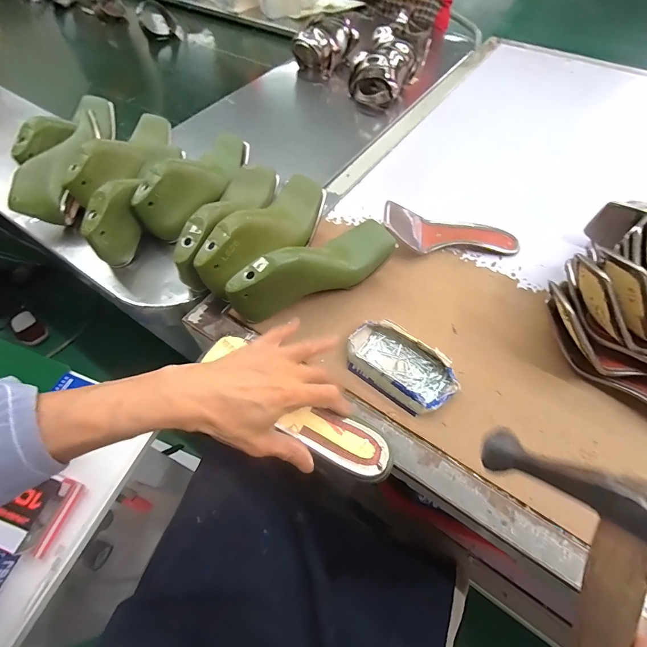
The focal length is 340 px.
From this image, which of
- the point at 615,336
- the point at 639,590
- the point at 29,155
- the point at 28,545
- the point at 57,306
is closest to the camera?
the point at 639,590

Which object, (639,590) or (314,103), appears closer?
(639,590)

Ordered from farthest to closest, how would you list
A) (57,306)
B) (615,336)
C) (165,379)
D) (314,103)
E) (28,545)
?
(57,306)
(314,103)
(28,545)
(615,336)
(165,379)

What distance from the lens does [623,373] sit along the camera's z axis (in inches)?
15.07

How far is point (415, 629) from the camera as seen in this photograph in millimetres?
457

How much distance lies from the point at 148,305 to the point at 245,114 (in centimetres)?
61.4

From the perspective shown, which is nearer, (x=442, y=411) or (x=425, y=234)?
(x=442, y=411)

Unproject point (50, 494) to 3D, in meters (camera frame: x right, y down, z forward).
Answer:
(-0.341, 0.214, 0.428)

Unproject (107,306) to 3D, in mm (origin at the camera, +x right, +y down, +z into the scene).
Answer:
(-767, -62, 1215)

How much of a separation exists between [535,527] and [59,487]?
1.804ft

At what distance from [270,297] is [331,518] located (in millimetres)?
356

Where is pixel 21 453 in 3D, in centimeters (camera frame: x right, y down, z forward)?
(-20.0, 8.6, 22.7)

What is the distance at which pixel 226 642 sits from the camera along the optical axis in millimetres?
398

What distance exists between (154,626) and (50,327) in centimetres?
122.5

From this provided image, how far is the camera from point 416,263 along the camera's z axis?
20.20 inches

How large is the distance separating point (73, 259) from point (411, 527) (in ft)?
2.24

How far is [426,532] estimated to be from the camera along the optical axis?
1.772ft

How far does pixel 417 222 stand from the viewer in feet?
1.76

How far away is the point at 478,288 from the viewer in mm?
499

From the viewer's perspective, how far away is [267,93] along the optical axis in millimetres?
875

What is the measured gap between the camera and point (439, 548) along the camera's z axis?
52.9 centimetres

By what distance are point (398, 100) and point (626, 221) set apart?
1.774 ft

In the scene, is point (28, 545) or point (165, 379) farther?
point (28, 545)
